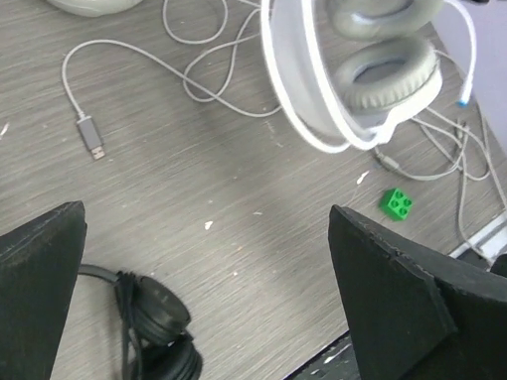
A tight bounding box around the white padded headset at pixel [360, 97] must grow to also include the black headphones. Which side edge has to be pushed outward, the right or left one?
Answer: Left
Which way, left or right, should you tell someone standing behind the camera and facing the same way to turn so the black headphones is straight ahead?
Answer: Left
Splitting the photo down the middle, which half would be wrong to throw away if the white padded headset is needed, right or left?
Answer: Right
